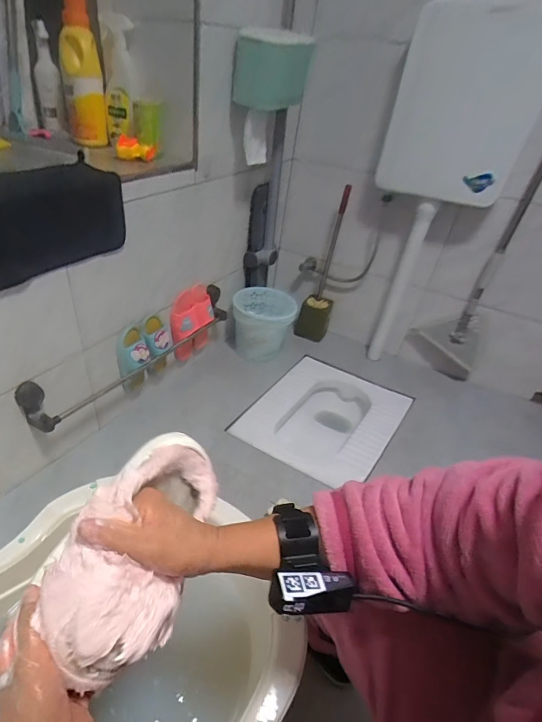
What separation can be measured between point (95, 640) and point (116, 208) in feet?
3.001

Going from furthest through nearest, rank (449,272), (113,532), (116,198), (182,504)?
(449,272)
(116,198)
(182,504)
(113,532)

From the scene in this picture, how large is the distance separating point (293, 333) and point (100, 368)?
88.1cm

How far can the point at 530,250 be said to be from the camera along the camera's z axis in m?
1.388

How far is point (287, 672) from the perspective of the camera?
49.7 cm

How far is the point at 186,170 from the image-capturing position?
1123mm

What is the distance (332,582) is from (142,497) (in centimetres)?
17.6

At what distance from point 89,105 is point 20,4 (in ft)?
1.011

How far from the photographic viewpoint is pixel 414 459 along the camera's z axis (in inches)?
51.22

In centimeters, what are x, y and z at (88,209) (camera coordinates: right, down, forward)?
(-41.1, -32.0, 90.7)

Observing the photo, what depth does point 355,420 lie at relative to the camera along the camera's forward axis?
1501 mm

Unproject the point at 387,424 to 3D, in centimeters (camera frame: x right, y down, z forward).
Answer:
(38.0, 23.3, 138.4)

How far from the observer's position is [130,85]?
3.705ft

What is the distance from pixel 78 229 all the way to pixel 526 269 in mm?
1305

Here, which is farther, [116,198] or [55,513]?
[116,198]

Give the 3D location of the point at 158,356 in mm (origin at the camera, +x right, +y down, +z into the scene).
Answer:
(-339, -2, 1147)

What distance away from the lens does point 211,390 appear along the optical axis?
1448 mm

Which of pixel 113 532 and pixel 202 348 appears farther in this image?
pixel 202 348

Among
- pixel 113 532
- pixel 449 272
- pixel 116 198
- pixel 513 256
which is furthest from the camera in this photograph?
pixel 449 272

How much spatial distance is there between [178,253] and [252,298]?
36.7 centimetres

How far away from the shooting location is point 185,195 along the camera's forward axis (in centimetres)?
117.2

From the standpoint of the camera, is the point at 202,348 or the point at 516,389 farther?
the point at 516,389

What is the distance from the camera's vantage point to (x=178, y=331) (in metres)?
1.225
